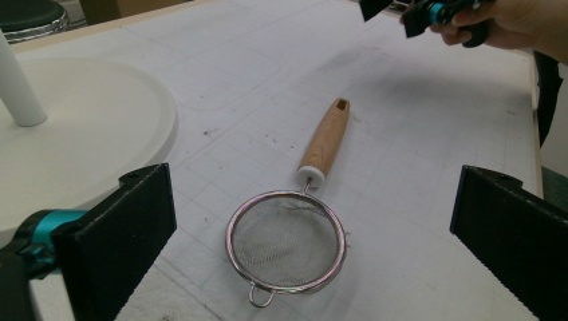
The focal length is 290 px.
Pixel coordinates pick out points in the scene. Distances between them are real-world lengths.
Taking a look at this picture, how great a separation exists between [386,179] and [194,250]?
0.514ft

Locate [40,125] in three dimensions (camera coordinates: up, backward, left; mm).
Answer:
(27, -219, 185)

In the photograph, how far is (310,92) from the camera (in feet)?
1.07

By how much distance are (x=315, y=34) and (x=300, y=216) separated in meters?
0.35

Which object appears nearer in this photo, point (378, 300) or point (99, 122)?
point (378, 300)

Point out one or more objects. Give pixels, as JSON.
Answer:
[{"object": "mesh bowl", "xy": [288, 241]}]

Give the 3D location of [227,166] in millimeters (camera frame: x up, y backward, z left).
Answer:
(-4, -227, 45)

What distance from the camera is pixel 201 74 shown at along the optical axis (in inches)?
12.85

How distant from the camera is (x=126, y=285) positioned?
6.9 centimetres

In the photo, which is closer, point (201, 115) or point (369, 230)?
point (369, 230)

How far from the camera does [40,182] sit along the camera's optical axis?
18.2cm

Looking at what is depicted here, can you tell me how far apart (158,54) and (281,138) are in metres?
0.20

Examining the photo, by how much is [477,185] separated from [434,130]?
0.24 m

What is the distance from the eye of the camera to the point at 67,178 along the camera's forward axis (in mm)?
187

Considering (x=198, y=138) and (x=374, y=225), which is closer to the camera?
(x=374, y=225)

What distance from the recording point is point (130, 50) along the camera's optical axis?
1.140ft

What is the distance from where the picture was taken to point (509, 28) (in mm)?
291

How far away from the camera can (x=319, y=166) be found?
21.3 cm
